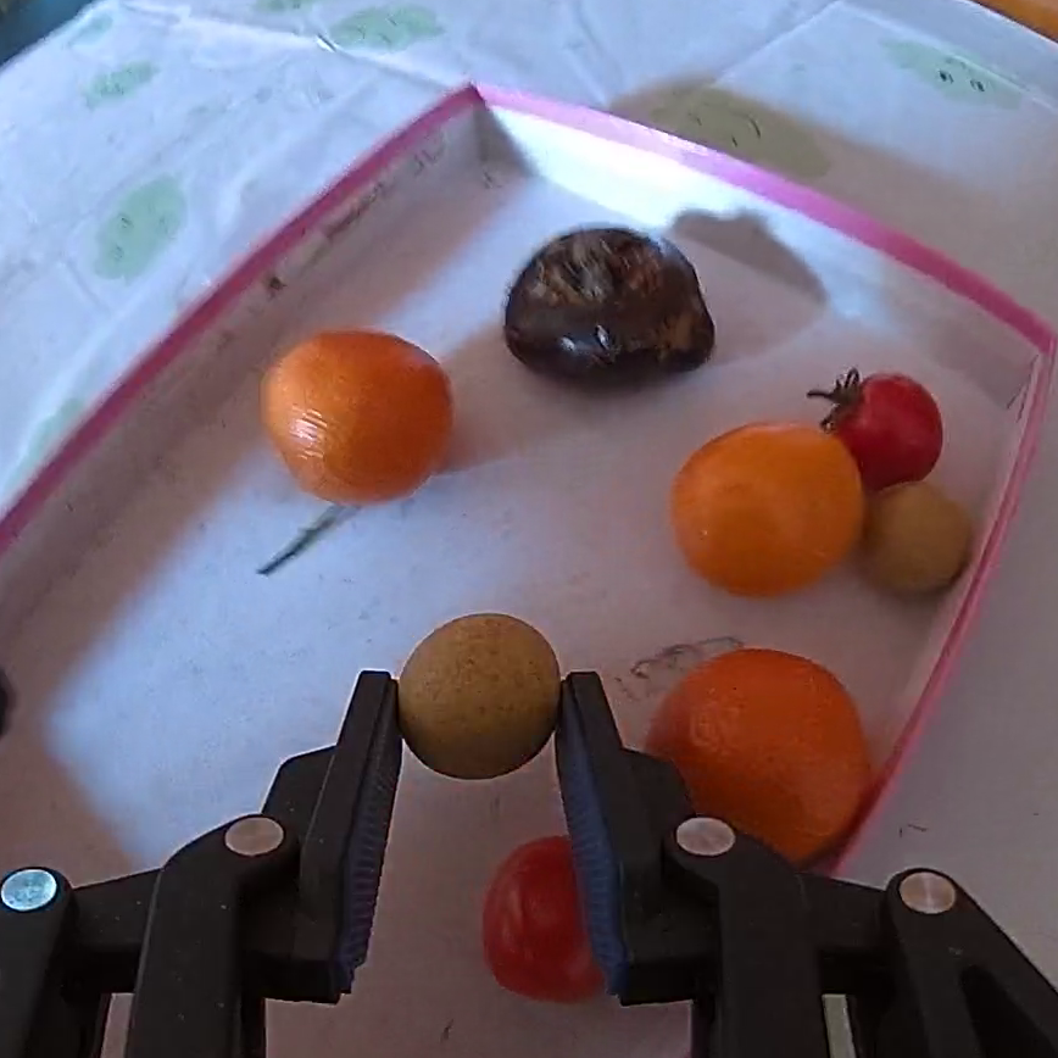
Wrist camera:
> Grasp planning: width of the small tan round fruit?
It measures about 2.5cm.
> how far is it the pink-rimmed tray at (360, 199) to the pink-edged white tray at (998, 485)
Estimated: 18.3cm.
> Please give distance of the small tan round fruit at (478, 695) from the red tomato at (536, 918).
Roughly 4.2cm in a straight line.
